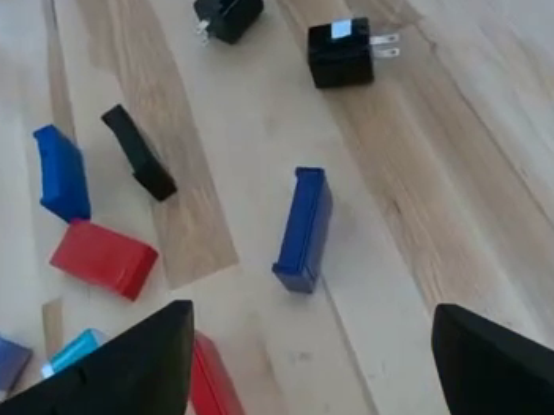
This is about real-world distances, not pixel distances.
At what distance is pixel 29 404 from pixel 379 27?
0.349m

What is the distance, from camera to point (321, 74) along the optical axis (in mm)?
332

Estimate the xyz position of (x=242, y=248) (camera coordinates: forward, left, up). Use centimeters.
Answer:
(31.0, 2.1, -2.5)

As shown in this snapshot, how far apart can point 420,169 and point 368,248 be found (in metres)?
0.058

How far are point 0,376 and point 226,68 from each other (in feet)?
0.826

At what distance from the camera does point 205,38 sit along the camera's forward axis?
0.399 meters

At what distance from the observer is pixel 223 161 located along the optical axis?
1.125 feet

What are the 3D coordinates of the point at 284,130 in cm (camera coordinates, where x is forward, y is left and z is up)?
(34.2, -0.5, 5.0)

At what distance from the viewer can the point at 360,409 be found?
252mm

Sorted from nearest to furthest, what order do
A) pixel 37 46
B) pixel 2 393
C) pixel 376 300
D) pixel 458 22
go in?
1. pixel 376 300
2. pixel 2 393
3. pixel 458 22
4. pixel 37 46

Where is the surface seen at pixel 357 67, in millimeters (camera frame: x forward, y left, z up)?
(326, -50, 87)

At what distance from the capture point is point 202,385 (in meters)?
0.244

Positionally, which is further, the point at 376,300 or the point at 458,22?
the point at 458,22

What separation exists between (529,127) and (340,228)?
0.123m

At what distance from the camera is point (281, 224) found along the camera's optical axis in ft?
1.020

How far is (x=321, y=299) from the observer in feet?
0.930

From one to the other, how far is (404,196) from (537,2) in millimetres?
160

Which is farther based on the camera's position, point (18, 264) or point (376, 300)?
point (18, 264)

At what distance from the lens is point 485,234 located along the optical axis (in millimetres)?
277

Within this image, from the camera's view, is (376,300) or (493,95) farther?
(493,95)

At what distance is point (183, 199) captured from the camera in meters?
0.337

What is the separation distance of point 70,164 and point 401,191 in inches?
8.65

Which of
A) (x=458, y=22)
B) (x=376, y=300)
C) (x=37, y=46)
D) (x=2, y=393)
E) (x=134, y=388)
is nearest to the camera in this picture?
(x=134, y=388)
